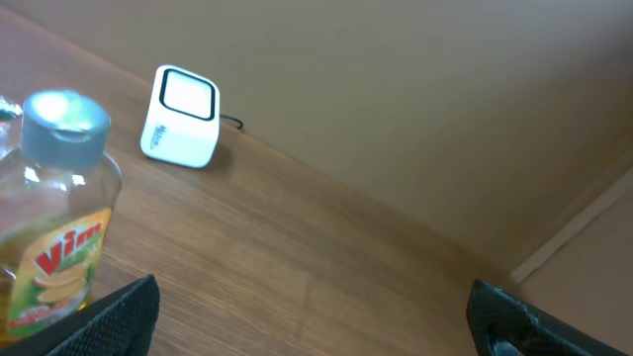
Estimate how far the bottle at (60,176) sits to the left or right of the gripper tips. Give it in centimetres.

left by 11.7

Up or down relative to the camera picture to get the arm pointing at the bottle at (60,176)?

up

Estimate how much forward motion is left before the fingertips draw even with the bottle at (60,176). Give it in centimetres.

6.1

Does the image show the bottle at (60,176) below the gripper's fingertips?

no

